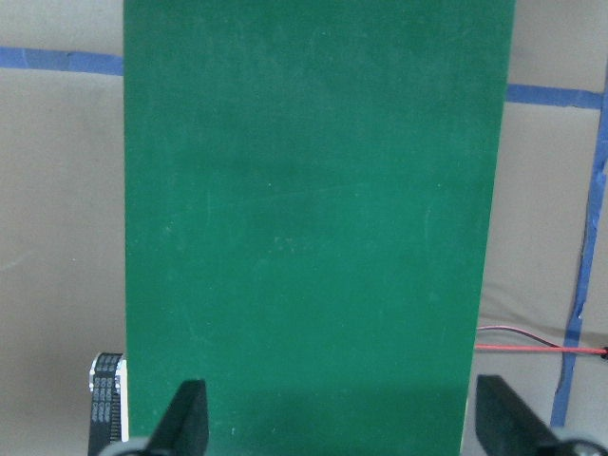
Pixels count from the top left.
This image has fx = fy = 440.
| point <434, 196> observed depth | 180 mm. |
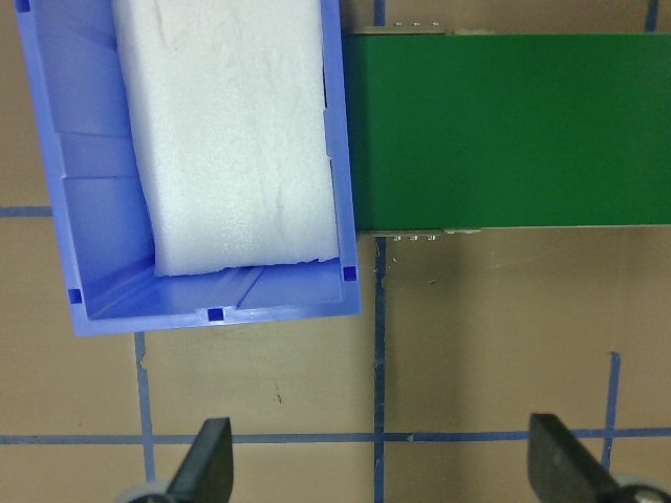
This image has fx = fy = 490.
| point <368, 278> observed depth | 470 mm. |
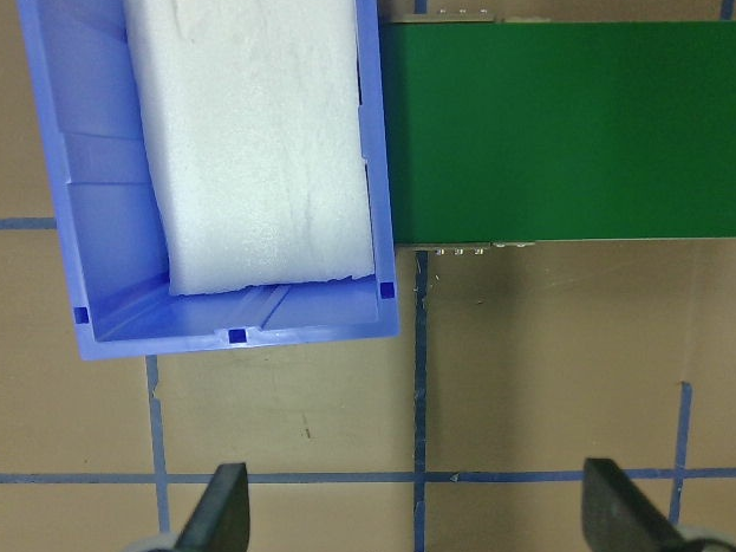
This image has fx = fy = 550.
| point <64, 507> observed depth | 510 mm. |
